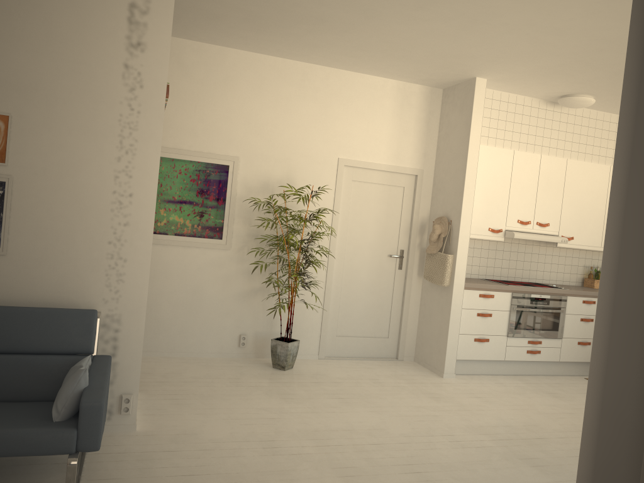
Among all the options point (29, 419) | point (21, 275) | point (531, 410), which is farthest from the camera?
point (531, 410)

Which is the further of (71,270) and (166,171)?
(166,171)

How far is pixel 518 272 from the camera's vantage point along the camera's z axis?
6.31 m

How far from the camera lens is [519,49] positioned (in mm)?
4407

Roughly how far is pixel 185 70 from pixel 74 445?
358cm

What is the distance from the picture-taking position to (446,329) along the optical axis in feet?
17.8

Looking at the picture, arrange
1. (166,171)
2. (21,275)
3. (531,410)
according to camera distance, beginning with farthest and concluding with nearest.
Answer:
(166,171)
(531,410)
(21,275)

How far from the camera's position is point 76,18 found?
3173mm

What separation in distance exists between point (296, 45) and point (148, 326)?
285cm

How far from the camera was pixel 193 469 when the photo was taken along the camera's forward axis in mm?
2993

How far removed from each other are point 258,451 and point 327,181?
9.60 ft

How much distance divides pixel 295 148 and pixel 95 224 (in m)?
2.53

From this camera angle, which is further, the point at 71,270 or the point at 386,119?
the point at 386,119

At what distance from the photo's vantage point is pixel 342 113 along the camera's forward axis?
5545 millimetres

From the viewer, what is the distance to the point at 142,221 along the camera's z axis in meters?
3.35

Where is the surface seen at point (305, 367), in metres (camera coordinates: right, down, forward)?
(-0.15, 1.23, 5.26)

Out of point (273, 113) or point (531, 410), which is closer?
point (531, 410)

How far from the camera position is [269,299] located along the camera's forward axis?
17.8ft

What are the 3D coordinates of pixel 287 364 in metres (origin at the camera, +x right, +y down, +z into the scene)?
(-0.31, 1.16, 5.08)

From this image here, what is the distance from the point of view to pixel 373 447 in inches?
139

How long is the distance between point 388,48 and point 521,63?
1138 mm

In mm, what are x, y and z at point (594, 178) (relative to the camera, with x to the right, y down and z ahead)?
(3008, -645, 6153)

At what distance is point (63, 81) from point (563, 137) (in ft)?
16.2
